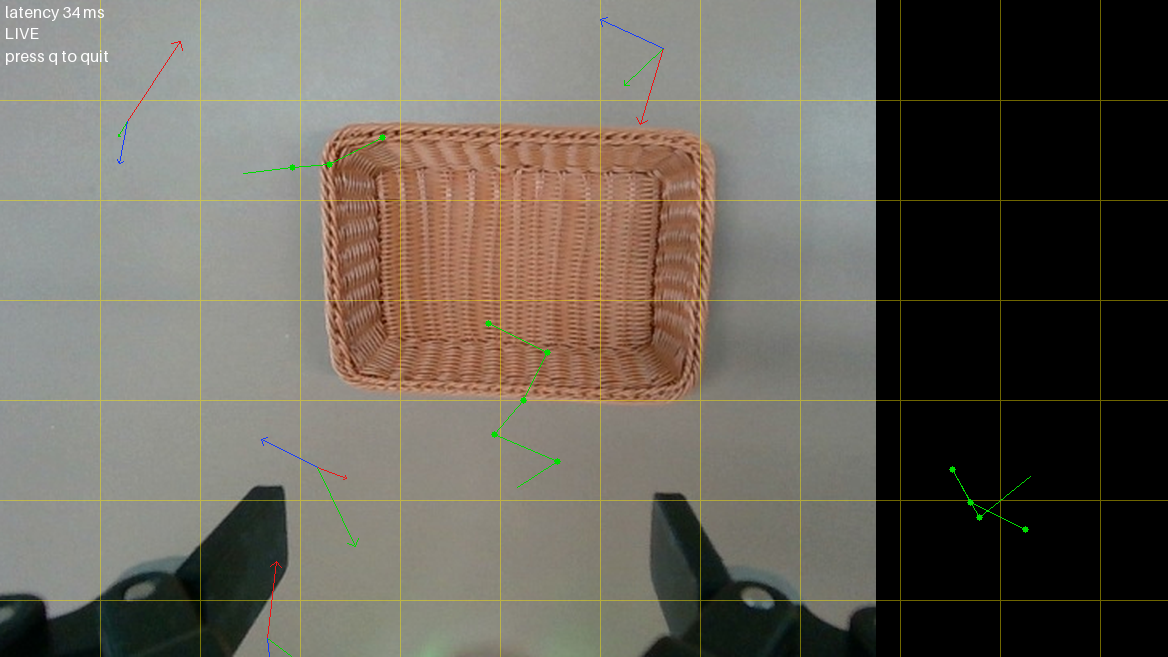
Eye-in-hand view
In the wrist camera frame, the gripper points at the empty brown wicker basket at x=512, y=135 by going up.
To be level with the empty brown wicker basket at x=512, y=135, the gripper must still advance 38.7 cm.
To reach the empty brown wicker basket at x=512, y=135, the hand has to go right.
